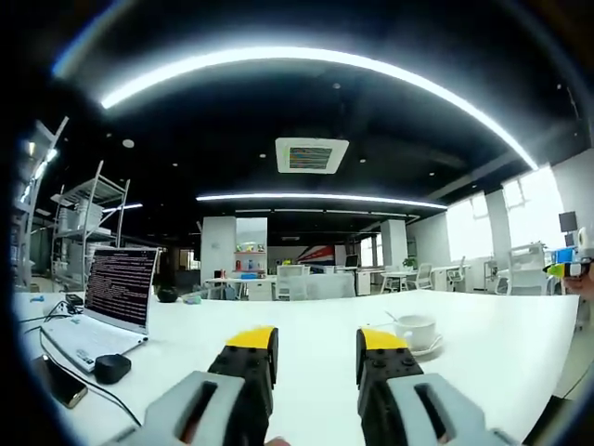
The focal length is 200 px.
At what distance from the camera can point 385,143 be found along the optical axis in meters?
2.529

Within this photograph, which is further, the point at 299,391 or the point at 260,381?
the point at 299,391

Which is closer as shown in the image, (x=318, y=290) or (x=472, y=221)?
(x=318, y=290)

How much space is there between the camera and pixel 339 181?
3.741 meters

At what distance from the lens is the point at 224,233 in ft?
16.872

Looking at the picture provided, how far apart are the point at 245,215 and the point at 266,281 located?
2810 millimetres

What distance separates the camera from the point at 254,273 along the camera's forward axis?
12.467 ft

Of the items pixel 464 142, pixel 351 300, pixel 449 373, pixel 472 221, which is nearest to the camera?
pixel 449 373

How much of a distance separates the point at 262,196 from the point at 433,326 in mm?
4118

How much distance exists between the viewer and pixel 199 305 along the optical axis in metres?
0.871

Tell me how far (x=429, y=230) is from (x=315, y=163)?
4.920 metres

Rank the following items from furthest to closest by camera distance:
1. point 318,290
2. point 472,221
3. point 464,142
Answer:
point 472,221 → point 464,142 → point 318,290

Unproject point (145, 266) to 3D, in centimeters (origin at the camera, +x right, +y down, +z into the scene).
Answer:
(-46.1, 6.9, 39.6)

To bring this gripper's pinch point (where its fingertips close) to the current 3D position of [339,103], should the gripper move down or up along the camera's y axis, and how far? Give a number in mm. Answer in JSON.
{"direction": "up", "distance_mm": 1620}

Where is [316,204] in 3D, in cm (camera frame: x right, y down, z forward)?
(14.1, -94.1, 503.4)

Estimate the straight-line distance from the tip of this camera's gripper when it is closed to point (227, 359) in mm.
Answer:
63

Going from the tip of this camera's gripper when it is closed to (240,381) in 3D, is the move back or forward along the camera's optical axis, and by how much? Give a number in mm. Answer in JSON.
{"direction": "back", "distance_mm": 64}

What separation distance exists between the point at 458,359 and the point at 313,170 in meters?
3.030

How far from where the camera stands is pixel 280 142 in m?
2.196

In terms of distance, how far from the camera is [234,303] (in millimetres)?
1001

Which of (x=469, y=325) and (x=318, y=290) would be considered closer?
(x=469, y=325)

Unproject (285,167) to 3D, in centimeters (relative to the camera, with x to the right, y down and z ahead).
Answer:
(-39.9, -112.4, 284.2)

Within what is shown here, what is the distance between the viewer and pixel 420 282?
3.554 metres

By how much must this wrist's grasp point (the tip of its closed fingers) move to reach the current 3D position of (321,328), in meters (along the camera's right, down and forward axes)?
(0.035, 0.233, 0.473)

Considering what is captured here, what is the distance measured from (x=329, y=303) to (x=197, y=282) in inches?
189.60

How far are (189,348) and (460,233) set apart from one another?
6215mm

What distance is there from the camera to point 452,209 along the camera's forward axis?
478.5 centimetres
